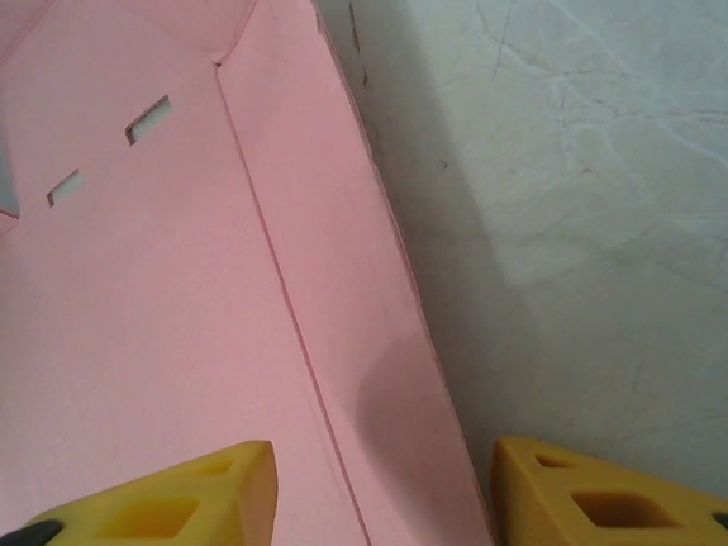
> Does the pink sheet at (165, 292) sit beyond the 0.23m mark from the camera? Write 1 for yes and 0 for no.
0
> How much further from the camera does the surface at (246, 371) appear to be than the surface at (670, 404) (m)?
0.044
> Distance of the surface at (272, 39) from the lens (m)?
0.108
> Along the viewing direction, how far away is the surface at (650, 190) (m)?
0.078
